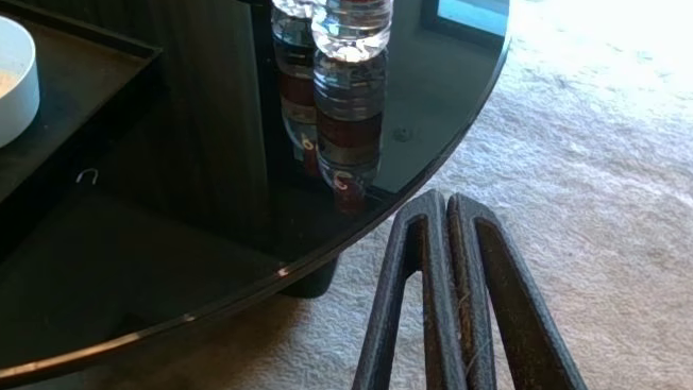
camera range to the point at x=210, y=37: 58.4 centimeters
farther target (the point at x=128, y=305, the point at x=13, y=39): The point at x=13, y=39
proximity winner the point at x=682, y=287 vs the point at x=438, y=109: The point at x=438, y=109
the point at x=426, y=32 distance from viewpoint: 60.2 centimeters
camera depth of the point at x=691, y=138: 114.2 centimeters
